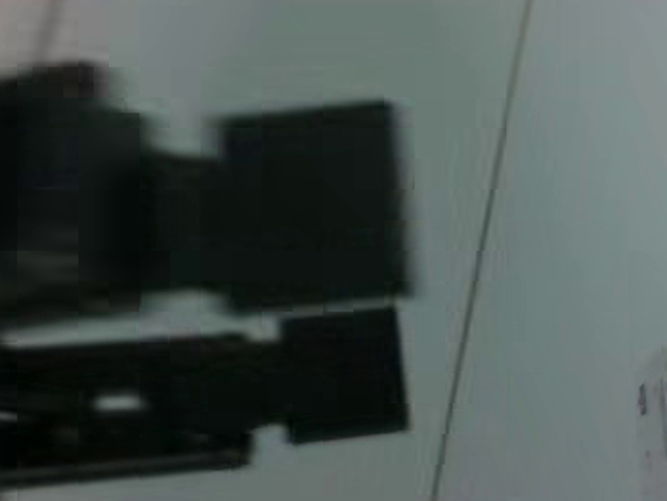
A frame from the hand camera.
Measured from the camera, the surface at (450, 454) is 52.1 centimetres away.
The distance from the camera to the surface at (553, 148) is 55.2 centimetres.
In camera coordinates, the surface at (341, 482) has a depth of 54.9 centimetres.
